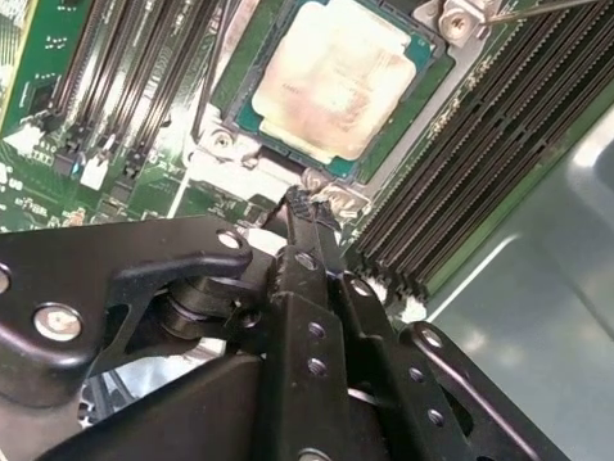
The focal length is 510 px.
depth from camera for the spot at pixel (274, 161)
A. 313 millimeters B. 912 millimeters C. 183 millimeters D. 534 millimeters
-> C. 183 millimeters
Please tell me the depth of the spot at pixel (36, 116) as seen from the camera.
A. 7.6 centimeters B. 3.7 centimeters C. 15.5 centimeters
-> C. 15.5 centimeters
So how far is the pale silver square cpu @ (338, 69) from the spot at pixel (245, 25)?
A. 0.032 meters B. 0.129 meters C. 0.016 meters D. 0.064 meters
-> A. 0.032 meters
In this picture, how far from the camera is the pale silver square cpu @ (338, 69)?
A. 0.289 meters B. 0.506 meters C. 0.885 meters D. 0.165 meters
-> D. 0.165 meters
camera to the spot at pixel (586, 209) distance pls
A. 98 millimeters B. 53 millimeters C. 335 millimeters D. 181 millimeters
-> D. 181 millimeters
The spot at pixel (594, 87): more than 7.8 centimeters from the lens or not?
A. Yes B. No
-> A. Yes
